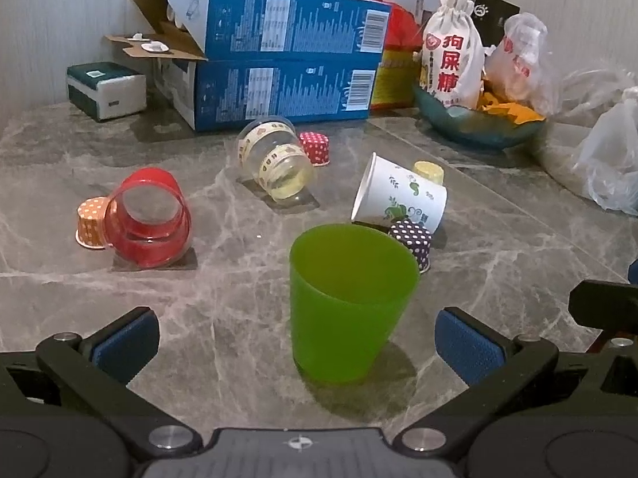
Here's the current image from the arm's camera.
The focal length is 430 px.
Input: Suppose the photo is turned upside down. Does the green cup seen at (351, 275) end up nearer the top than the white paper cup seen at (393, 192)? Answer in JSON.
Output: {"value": "yes"}
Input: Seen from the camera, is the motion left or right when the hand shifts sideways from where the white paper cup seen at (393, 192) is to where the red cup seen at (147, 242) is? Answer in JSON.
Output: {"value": "left"}
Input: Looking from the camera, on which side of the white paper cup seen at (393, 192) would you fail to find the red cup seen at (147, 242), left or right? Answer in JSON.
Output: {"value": "right"}
